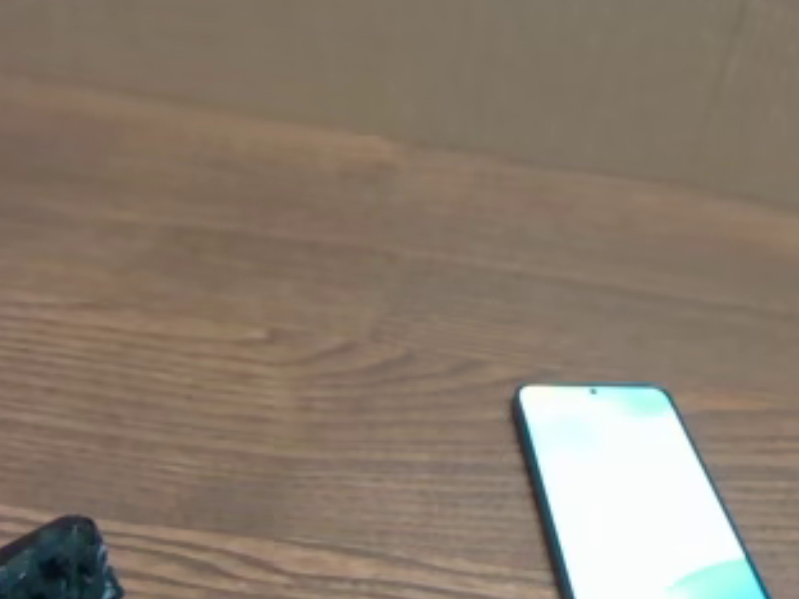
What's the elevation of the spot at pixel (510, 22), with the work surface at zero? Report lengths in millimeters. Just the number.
94

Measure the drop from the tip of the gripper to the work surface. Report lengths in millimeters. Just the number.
167

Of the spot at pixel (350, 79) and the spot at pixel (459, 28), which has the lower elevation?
spot at pixel (350, 79)

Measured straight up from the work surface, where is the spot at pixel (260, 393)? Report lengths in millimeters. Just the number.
0

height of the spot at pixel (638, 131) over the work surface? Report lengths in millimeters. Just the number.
35

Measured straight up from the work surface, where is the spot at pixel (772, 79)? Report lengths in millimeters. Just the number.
88

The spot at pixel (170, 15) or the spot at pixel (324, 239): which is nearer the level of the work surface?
spot at pixel (324, 239)

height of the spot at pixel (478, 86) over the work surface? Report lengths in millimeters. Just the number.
48

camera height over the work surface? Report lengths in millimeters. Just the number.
244

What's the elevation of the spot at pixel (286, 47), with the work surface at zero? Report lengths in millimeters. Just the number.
52

